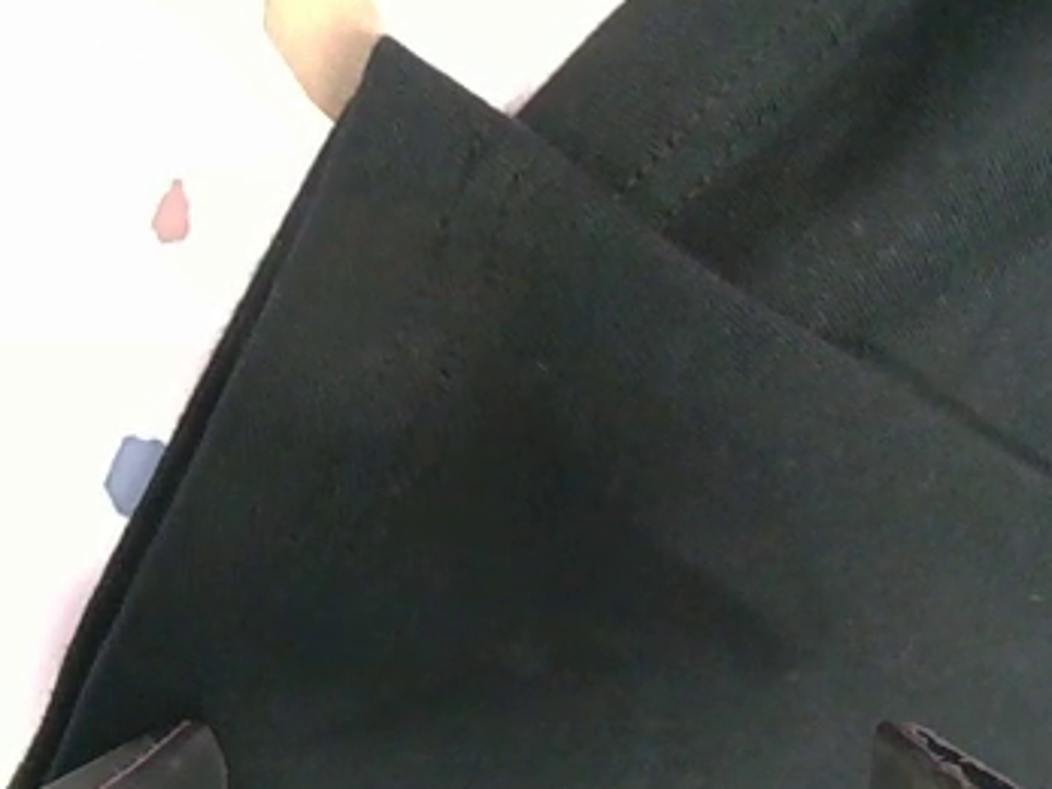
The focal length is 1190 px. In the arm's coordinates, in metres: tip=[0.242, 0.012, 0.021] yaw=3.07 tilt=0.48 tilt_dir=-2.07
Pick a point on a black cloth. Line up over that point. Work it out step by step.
Black cloth: at (992, 323)
Where the gripper would land: (522, 696)
Offset right in the image ≈ 0.064 m
Offset up in the image ≈ 0.048 m
Image right, in the arm's axes = (cos(yaw), sin(yaw)) = (cos(3.07), sin(3.07)) = (-0.997, 0.072)
Image up, in the arm's axes = (-sin(yaw), cos(yaw)) = (-0.072, -0.997)
Move = offset right × image right + offset up × image up = 0.064 × (-0.997, 0.072) + 0.048 × (-0.072, -0.997) = (-0.067, -0.043) m
Goal = tip + move = (0.242, 0.012) + (-0.067, -0.043) = (0.175, -0.031) m
Distance to move = √((-0.067)² + (-0.043)²) = 0.080 m
Lined up already (within 0.02 m)? 0.080 ≥ 0.02, so no
